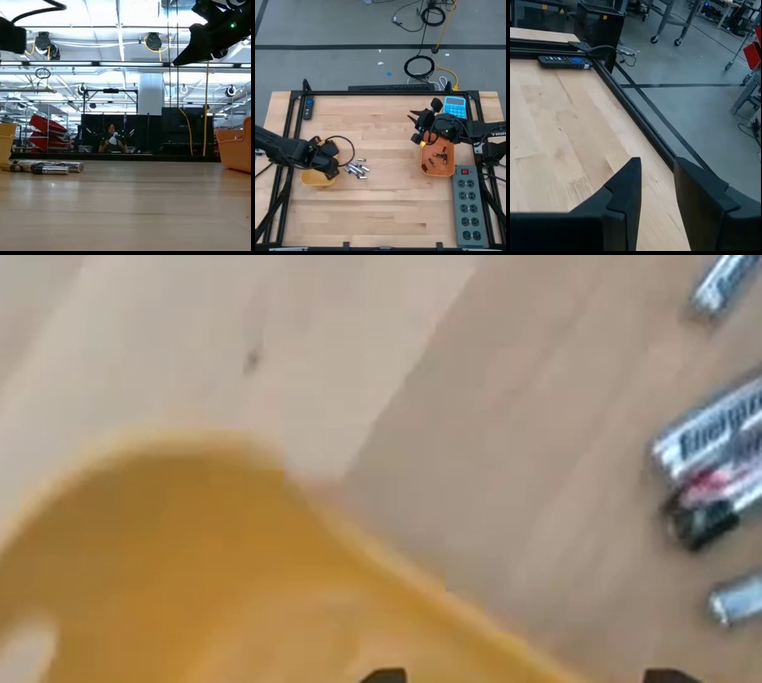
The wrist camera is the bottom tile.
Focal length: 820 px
What's the depth to the yellow tray @ [184, 623]? [mm]
Roughly 190 millimetres
distance from camera to the spot at [680, 443]? [mm]
Roughly 185 millimetres
From the camera, how far is the spot at [263, 489]? [mm]
Roughly 161 millimetres
Estimate the camera's range to the spot at [279, 282]. [mm]
Roughly 220 millimetres
Who's closer to the camera, the spot at [44, 314] or the spot at [395, 526]?
The spot at [395, 526]
At what distance from the camera does the spot at [0, 456] appear? [mm]
Roughly 228 millimetres
